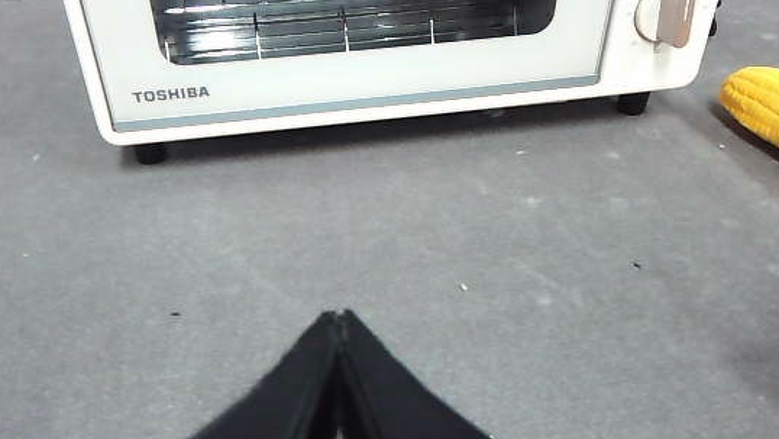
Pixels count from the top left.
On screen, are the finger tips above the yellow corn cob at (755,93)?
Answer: no
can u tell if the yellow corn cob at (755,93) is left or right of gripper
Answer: right
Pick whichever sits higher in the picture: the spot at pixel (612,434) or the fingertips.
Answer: the fingertips
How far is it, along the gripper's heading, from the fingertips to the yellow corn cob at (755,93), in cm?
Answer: 29.2
